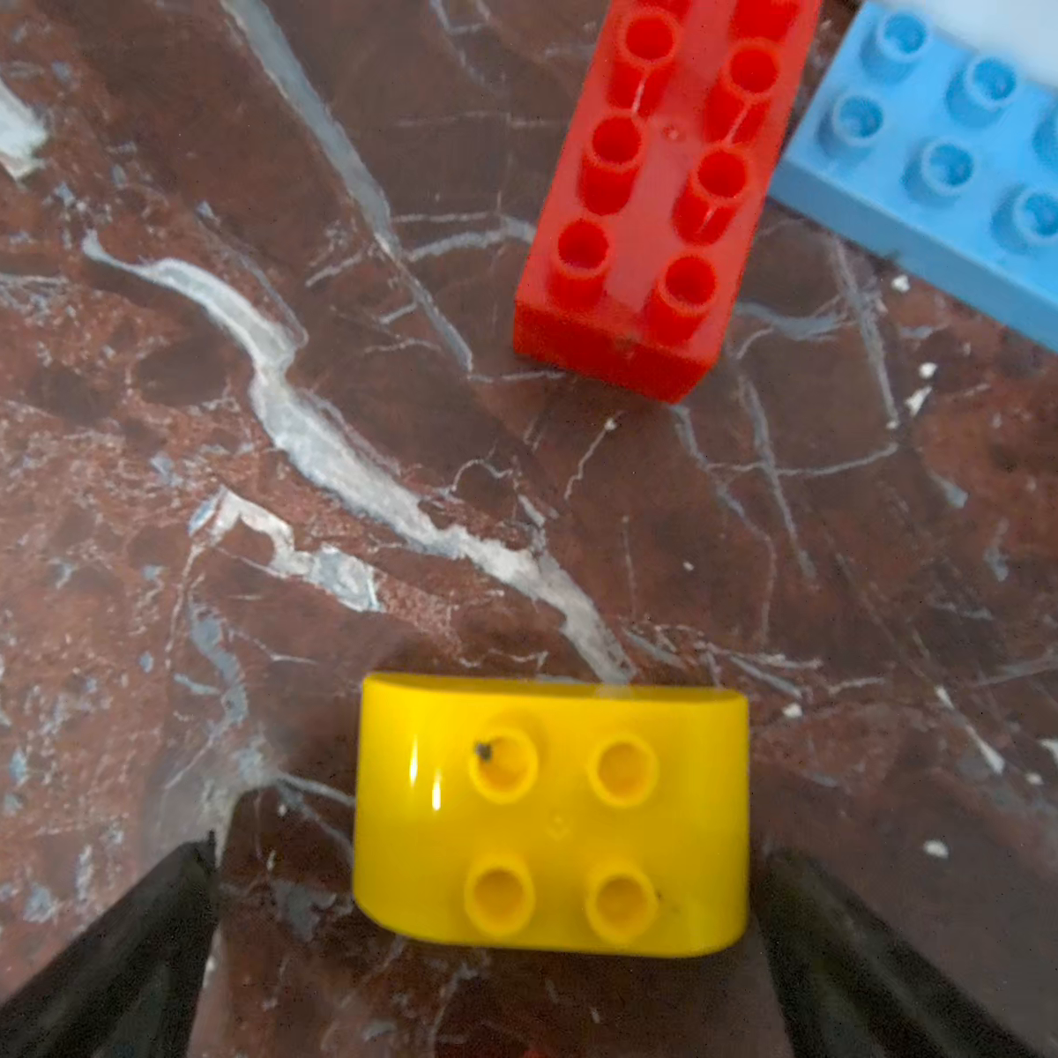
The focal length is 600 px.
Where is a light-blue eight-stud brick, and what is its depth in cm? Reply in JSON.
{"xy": [994, 175], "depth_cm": 10.0}
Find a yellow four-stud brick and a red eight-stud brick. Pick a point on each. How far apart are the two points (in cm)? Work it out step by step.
Yellow four-stud brick: pixel (550, 815), depth ~ 8.3 cm
Red eight-stud brick: pixel (654, 191), depth ~ 9.1 cm
Difference across the image ~ 8.8 cm
Depth difference = 9.1 - 8.3 = 0.8 cm
Straight-line distance = sqrt(difference across the image**2 + depth difference**2) = sqrt(8.8**2 + 0.8**2) = 8.8 cm
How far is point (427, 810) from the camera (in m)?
0.08
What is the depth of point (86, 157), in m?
0.12
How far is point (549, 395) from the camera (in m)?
0.11
